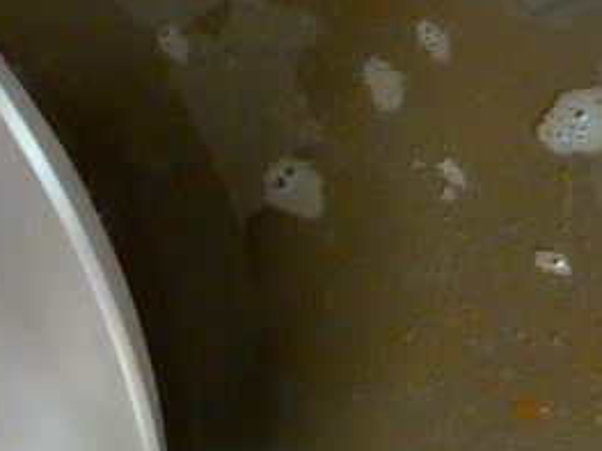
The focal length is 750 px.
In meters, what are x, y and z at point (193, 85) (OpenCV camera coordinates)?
(-0.013, -0.017, 0.090)

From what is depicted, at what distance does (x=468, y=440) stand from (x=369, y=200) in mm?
33

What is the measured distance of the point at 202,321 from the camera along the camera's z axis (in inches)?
3.88

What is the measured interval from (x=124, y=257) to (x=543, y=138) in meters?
0.052

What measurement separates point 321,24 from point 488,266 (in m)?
0.034

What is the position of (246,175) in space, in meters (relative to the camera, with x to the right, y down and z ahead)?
(-0.007, -0.006, 0.092)

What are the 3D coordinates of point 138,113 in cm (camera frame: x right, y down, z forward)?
(-2.1, -1.4, 9.2)

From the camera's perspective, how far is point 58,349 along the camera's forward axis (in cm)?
9.8

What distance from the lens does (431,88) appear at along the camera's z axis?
87 millimetres

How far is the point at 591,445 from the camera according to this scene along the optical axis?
0.095m

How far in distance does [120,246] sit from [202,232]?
0.012m

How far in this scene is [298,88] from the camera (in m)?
0.089

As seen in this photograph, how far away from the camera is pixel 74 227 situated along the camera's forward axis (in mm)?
93

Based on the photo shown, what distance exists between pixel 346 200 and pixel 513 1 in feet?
0.090

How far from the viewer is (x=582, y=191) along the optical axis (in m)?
0.087

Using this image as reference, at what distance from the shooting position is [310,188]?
0.092 m

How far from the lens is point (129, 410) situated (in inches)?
3.85

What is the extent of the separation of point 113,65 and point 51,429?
0.170ft
